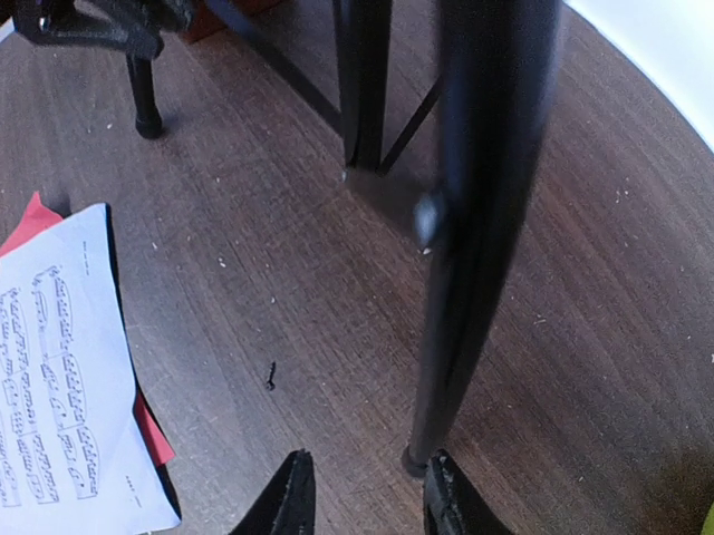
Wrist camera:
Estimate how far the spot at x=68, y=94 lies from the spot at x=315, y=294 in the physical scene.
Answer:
11.9 inches
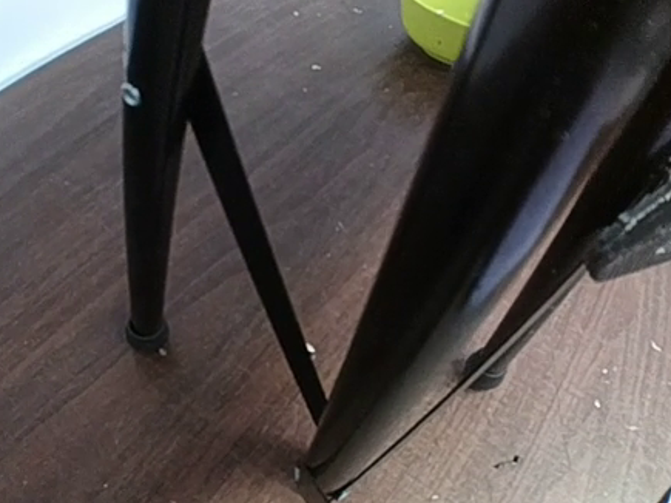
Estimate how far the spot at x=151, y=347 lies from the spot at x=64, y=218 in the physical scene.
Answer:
3.7 inches
